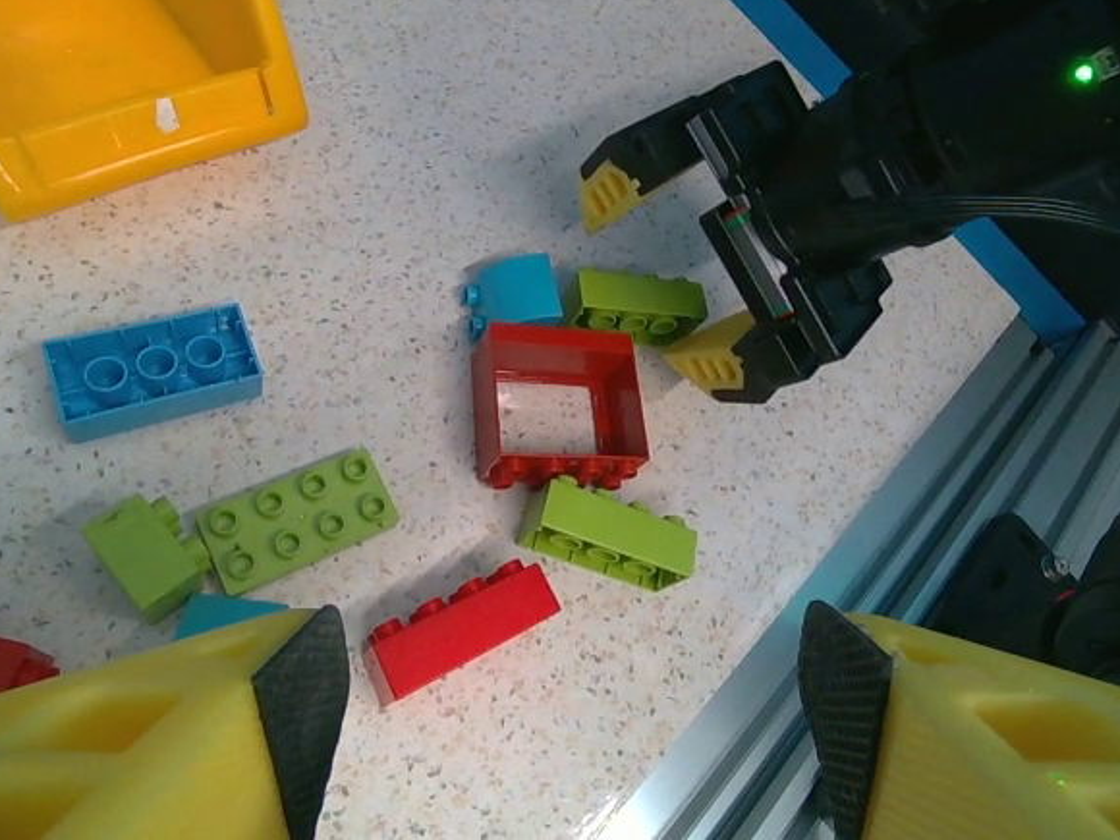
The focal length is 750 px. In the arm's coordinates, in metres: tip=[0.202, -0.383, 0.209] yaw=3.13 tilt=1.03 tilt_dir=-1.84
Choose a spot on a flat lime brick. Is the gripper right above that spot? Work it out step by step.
Flat lime brick: pixel (605, 532)
Where the gripper would land: (356, 735)
Offset right in the picture ≈ 0.078 m
Offset up in the picture ≈ 0.071 m
Picture right, in the arm's axes = (cos(yaw), sin(yaw)) = (cos(3.13), sin(3.13)) = (-1.000, 0.012)
Picture up, in the arm's axes = (-sin(yaw), cos(yaw)) = (-0.012, -1.000)
Move = offset right * picture right + offset up * picture up = 0.078 * (-1.000, 0.012) + 0.071 * (-0.012, -1.000) = (-0.079, -0.070) m
Goal = tip + move = (0.202, -0.383) + (-0.079, -0.070) = (0.123, -0.453) m
Distance to move = sqrt((-0.079)^2 + (-0.070)^2) = 0.106 m
Lined up (within 0.02 m)? 0.106 >= 0.02, so no
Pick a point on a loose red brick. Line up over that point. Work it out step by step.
Loose red brick: pixel (464, 630)
Where the gripper would land: (356, 735)
Offset right in the picture ≈ 0.027 m
Offset up in the picture ≈ 0.031 m
Picture right, in the arm's axes = (cos(yaw), sin(yaw)) = (cos(3.13), sin(3.13)) = (-1.000, 0.012)
Picture up, in the arm's axes = (-sin(yaw), cos(yaw)) = (-0.012, -1.000)
Move = offset right * picture right + offset up * picture up = 0.027 * (-1.000, 0.012) + 0.031 * (-0.012, -1.000) = (-0.027, -0.031) m
Goal = tip + move = (0.202, -0.383) + (-0.027, -0.031) = (0.175, -0.414) m
Distance to move = sqrt((-0.027)^2 + (-0.031)^2) = 0.041 m
Lined up before moving (within 0.02 m)? 0.041 >= 0.02, so no
